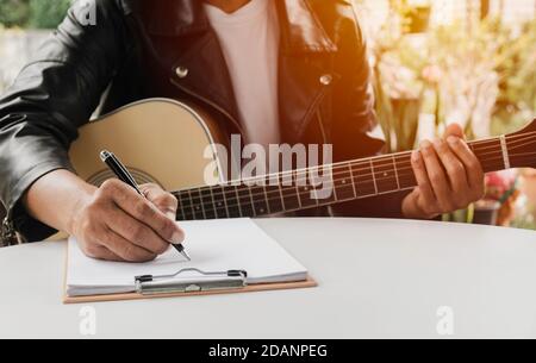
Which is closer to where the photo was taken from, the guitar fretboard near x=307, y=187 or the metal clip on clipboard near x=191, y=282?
Looks like the metal clip on clipboard.
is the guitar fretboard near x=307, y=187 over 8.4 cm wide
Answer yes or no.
no
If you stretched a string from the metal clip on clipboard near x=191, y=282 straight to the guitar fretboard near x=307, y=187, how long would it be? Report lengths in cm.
It's about 41.1 cm.
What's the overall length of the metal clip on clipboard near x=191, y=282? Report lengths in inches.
I make the metal clip on clipboard near x=191, y=282 about 3.9 in.
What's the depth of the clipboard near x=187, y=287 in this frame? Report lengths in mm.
Looks like 1062 mm.
